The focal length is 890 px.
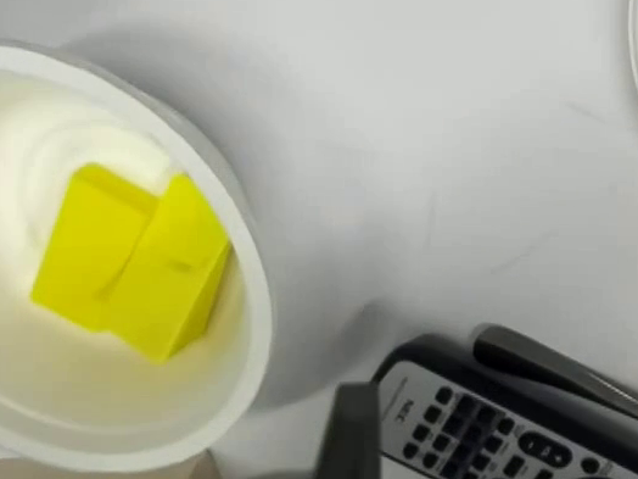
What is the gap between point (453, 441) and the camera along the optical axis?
0.323 m

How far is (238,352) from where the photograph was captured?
0.305 metres

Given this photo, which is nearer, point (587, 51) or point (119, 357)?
point (587, 51)

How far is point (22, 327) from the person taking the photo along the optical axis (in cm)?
35.2

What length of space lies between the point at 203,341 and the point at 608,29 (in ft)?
0.582

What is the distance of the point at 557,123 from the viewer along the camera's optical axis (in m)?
0.290

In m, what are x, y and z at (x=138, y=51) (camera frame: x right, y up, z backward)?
(-0.060, 0.063, -0.324)

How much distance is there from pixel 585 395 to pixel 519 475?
3.9 cm

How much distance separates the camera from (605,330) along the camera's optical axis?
1.036ft

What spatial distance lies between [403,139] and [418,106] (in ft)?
0.042

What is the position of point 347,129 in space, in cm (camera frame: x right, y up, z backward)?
(1.0, 3.7, -31.2)

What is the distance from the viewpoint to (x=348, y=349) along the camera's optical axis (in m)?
0.349

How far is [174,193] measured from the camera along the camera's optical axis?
320 mm

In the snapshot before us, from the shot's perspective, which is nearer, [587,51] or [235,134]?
[587,51]

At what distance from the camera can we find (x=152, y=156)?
0.327 m

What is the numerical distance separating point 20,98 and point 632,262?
215mm

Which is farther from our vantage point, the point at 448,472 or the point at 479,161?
the point at 448,472

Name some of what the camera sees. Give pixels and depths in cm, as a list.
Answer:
- white table (442,120): 30.1 cm
